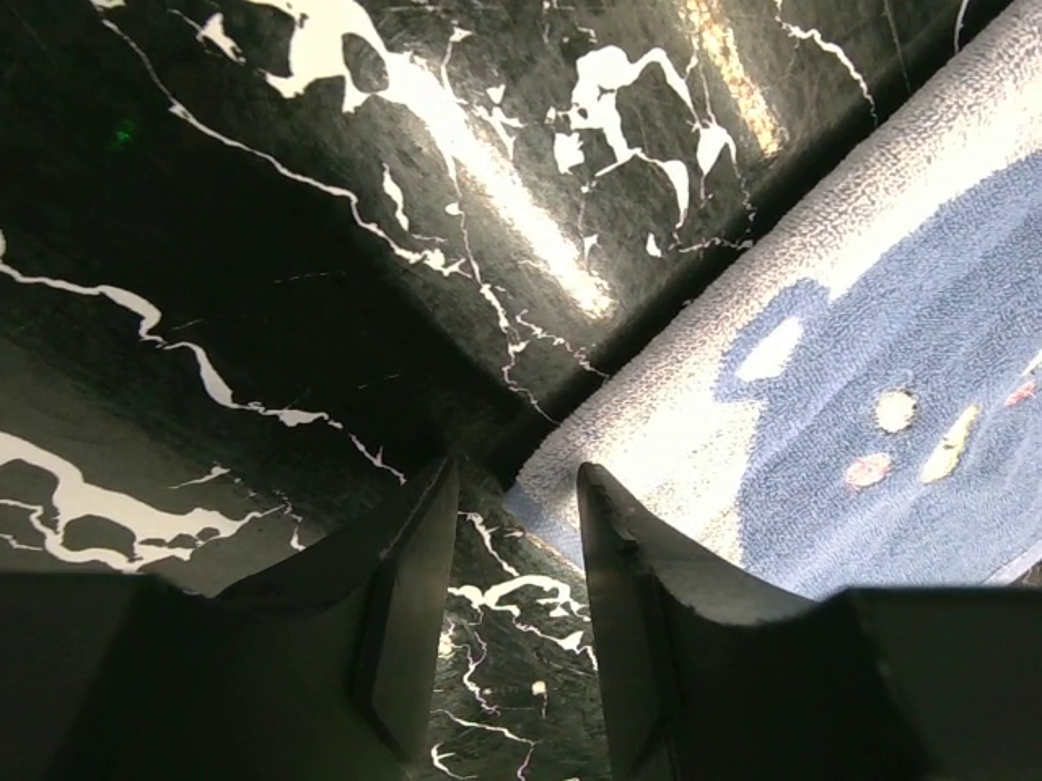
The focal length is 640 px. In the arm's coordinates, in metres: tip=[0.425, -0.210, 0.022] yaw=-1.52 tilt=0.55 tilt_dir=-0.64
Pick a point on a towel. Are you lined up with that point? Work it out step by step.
Towel: at (831, 422)
Spot straight below the gripper: (502, 459)
Offset right in the image ≈ 0.095 m
Offset up in the image ≈ -0.002 m
Image right, in the arm's axes = (cos(yaw), sin(yaw)) = (cos(-1.52), sin(-1.52)) = (0.051, -0.999)
Image up, in the arm's axes = (-sin(yaw), cos(yaw)) = (0.999, 0.051)
Move = offset right × image right + offset up × image up = 0.095 × (0.051, -0.999) + (-0.002) × (0.999, 0.051) = (0.003, -0.095) m
New position = tip + move = (0.425, -0.210) + (0.003, -0.095) = (0.428, -0.305) m
Distance to move = √(0.003² + (-0.095)²) = 0.095 m
Lined up (within 0.02 m)? 0.095 ≥ 0.02, so no
